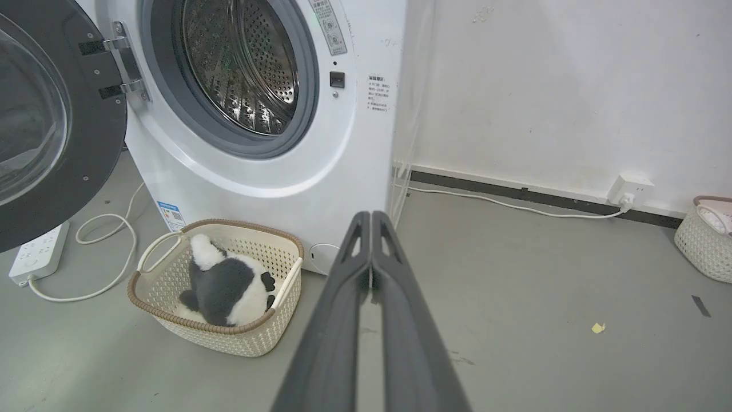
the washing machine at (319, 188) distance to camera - 520 mm
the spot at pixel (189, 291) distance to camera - 624 mm
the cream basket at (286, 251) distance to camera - 627 mm
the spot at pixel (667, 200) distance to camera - 850 mm
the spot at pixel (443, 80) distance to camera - 847 mm
